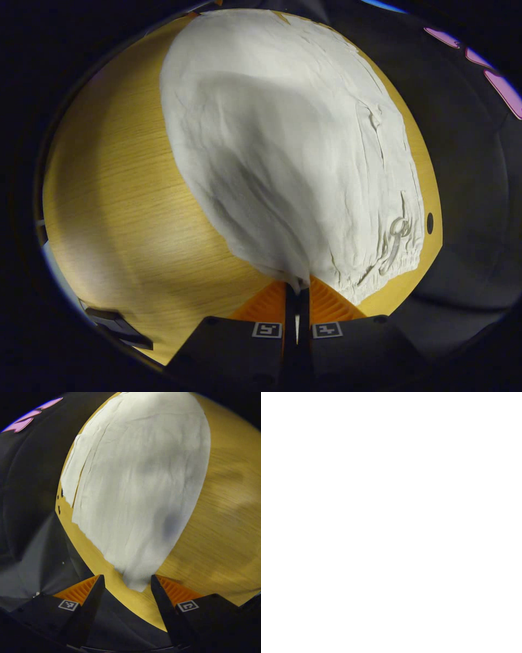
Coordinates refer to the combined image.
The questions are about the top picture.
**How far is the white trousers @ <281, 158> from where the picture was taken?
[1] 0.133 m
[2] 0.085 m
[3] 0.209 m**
1

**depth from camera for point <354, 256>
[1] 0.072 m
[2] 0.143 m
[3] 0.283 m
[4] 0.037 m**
2

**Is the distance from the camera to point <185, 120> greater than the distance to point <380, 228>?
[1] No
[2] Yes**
1

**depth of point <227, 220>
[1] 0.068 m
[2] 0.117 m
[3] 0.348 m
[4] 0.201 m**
2

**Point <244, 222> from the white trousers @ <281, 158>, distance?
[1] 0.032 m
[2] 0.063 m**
2

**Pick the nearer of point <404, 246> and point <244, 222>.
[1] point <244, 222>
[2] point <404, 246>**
1

